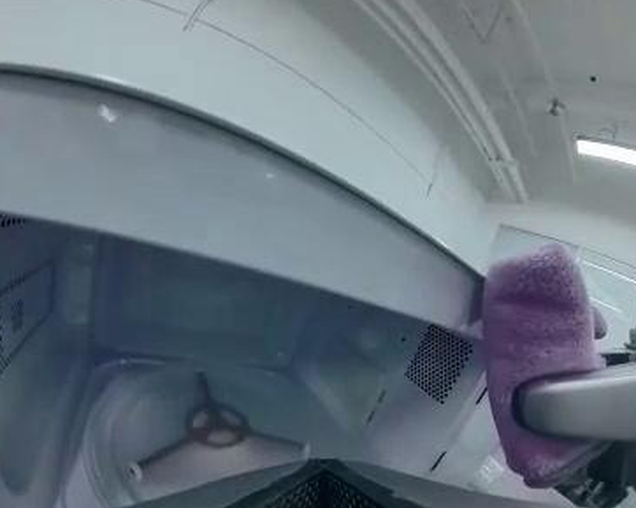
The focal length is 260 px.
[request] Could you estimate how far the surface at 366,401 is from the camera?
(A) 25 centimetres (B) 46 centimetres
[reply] A
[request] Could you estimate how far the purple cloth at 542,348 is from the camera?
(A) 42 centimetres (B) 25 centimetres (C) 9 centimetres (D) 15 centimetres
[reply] C
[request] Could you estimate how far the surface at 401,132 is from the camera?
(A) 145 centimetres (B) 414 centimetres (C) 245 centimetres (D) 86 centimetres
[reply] C
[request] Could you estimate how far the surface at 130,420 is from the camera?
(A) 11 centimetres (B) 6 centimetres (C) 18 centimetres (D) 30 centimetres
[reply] C
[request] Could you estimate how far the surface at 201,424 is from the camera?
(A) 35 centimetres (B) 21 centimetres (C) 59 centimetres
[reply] B
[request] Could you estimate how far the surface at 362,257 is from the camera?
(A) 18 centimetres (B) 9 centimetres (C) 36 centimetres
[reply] B
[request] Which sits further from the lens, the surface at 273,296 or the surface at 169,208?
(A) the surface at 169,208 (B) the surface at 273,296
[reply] B
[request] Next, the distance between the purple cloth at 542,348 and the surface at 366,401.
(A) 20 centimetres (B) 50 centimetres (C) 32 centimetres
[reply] A
